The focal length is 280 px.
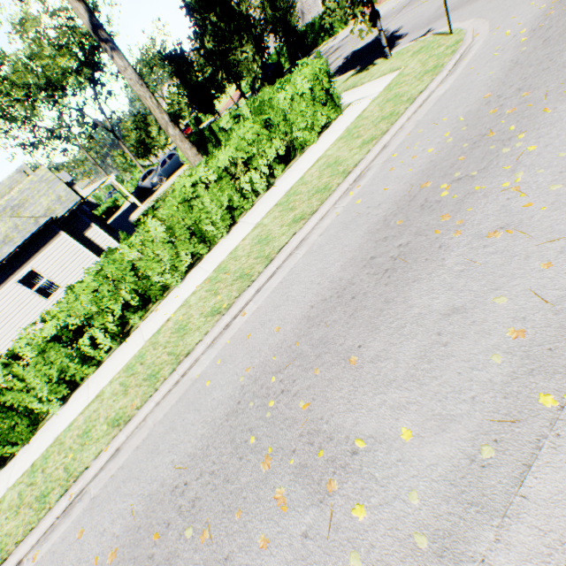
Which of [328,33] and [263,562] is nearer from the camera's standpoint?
[263,562]

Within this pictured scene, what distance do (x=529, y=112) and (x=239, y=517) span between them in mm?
6778

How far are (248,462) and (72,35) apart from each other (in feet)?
120

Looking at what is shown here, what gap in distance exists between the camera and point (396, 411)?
2740 millimetres

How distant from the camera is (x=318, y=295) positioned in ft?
14.6

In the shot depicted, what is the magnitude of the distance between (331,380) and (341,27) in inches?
1186

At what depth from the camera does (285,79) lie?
967 centimetres

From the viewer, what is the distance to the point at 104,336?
7.94 meters

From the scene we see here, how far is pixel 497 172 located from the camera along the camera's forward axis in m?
3.97

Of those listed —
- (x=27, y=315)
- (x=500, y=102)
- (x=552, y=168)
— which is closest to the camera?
(x=552, y=168)

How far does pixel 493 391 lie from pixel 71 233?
17520mm

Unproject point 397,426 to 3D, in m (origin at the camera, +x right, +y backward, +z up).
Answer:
(1.07, -2.65, -1.35)

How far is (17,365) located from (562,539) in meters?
9.17

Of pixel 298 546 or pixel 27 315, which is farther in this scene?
pixel 27 315

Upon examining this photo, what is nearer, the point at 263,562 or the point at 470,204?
the point at 263,562

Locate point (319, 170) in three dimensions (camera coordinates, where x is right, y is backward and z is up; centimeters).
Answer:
(96, -738, 294)

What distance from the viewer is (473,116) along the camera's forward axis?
5168mm

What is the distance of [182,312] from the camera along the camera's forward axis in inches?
261

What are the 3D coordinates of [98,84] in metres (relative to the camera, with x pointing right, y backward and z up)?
(-19.98, -30.67, 21.52)

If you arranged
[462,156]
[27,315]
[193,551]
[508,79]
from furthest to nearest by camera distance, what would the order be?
[27,315] → [508,79] → [462,156] → [193,551]

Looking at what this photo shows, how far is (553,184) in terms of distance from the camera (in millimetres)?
3344

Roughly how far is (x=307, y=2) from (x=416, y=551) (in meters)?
38.7

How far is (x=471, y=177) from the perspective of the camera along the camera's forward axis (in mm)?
4191
